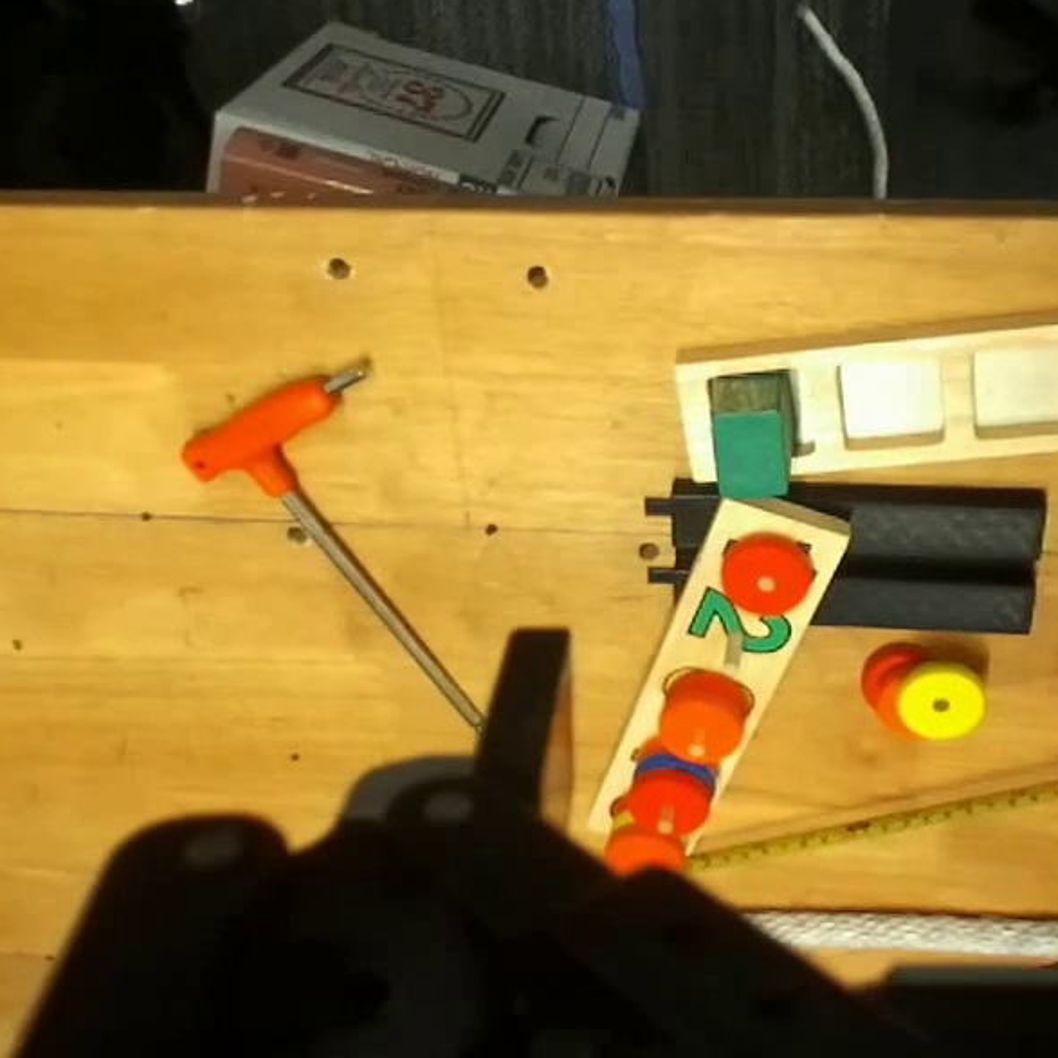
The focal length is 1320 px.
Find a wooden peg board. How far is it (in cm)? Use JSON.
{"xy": [968, 390], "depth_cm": 51.5}
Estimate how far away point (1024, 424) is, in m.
0.520
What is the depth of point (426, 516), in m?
0.582
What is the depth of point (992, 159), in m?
1.371
